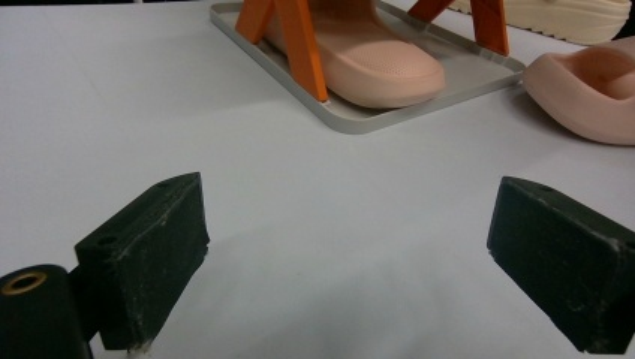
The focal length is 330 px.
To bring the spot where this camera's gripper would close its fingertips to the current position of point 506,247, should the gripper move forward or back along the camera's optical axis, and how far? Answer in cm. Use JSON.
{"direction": "back", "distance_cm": 2.2}

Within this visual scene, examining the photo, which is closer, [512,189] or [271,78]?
[512,189]

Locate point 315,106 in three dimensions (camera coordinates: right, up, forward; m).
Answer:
(0.000, 0.051, 0.231)

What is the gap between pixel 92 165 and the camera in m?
0.17

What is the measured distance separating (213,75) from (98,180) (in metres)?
0.13

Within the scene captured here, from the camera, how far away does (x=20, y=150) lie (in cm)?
17.8

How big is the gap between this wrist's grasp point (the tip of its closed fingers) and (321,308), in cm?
5.0

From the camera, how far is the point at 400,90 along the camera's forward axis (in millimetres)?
218

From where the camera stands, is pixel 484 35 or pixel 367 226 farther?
pixel 484 35

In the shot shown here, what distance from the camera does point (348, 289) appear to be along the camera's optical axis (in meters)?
0.14

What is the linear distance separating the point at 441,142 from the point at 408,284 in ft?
0.39

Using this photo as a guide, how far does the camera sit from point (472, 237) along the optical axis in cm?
16.5

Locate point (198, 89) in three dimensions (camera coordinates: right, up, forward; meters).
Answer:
(-0.089, 0.068, 0.245)

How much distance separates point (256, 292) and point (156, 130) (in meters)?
0.13

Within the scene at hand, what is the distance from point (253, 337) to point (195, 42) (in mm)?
280

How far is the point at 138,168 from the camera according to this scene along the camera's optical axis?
0.18 metres

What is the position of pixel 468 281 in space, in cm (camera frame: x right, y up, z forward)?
(6.9, -4.7, 14.6)

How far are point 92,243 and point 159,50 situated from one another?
273 mm

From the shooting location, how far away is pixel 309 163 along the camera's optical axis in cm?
19.5

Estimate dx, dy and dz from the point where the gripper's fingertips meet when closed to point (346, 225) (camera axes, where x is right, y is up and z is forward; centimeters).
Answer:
(0.5, -1.6, 5.1)

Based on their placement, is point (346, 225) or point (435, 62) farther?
point (435, 62)

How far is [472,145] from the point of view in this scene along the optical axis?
227 mm

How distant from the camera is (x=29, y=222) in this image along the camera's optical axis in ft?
0.48

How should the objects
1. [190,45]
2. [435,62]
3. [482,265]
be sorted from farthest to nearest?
[190,45] → [435,62] → [482,265]

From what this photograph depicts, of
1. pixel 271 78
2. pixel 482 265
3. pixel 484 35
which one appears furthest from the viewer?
pixel 484 35

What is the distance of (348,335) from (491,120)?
212 mm

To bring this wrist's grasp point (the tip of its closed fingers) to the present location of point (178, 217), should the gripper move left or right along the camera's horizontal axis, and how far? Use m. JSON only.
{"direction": "left", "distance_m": 0.045}
